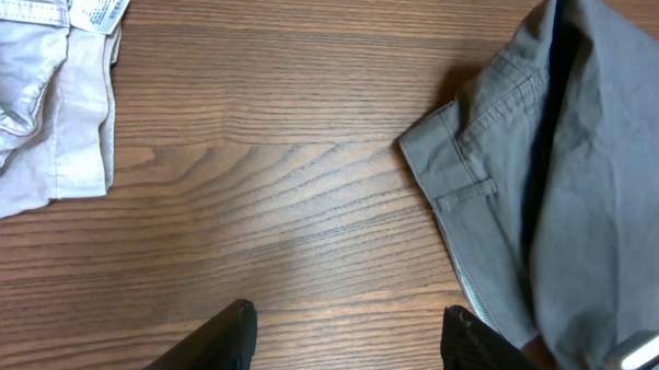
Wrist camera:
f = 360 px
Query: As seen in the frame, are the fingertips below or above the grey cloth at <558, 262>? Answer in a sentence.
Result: The fingertips appear below the grey cloth at <558, 262> in the frame.
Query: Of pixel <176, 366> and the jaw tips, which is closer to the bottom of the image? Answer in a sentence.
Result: Pixel <176, 366> is closer to the bottom edge than the jaw tips.
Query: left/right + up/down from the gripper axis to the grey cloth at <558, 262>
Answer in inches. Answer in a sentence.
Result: To line the gripper up with the grey cloth at <558, 262> in its own frame, it should move 6.3 in to the right and 3.7 in down.
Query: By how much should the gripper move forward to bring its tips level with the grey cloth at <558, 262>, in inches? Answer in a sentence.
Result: The grey cloth at <558, 262> lies ahead of the gripper tips, along the gripper axis, by 6.0 in.
